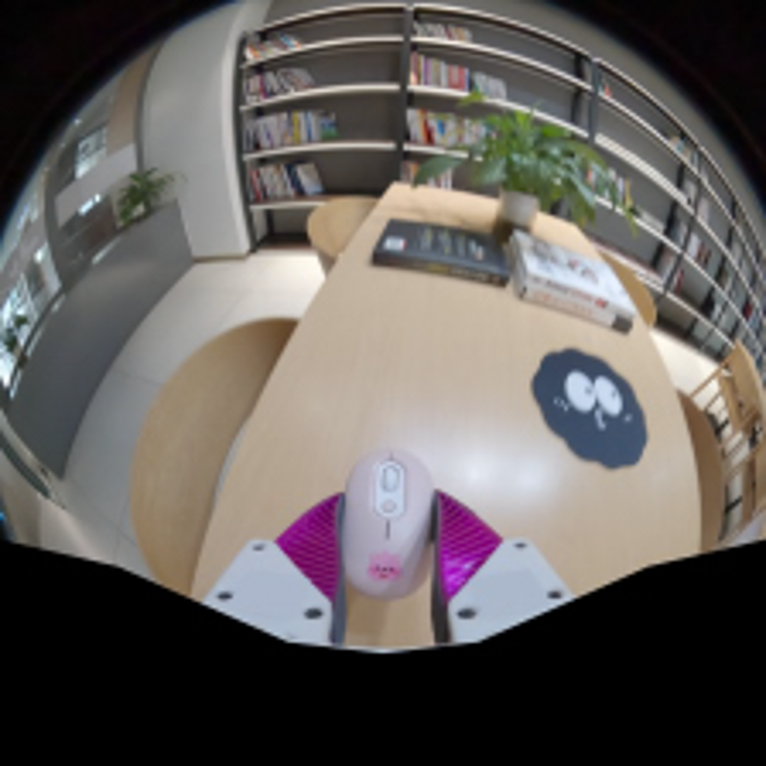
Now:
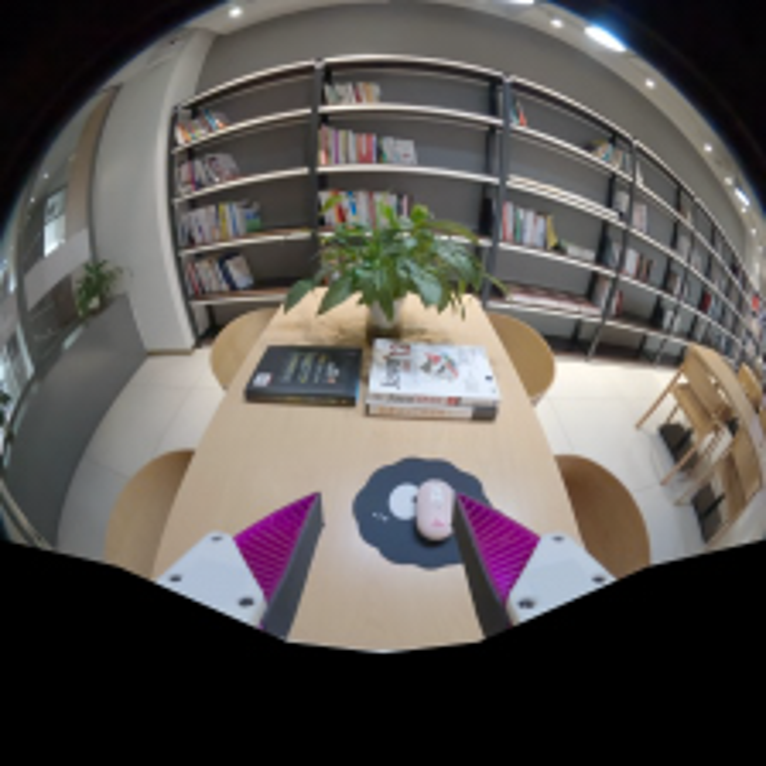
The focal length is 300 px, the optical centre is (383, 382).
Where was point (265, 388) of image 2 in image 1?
[400, 252]
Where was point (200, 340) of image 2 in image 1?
[256, 246]
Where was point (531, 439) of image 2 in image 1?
[655, 361]
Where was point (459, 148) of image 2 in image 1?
[548, 98]
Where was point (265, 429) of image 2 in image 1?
[404, 294]
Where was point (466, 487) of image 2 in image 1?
[623, 389]
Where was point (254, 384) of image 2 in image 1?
[385, 248]
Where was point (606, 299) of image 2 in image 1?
[670, 272]
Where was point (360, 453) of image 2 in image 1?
[524, 334]
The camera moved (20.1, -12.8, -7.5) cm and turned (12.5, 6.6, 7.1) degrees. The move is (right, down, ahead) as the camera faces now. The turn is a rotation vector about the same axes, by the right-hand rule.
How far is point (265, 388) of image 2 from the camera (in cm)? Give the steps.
In image 1: (400, 252)
Lens distortion: too large to triangulate
Depth by eye ≈ 60.0 cm
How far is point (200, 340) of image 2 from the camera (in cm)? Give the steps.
In image 1: (256, 246)
Lens distortion: too large to triangulate
Depth by eye ≈ 217.7 cm
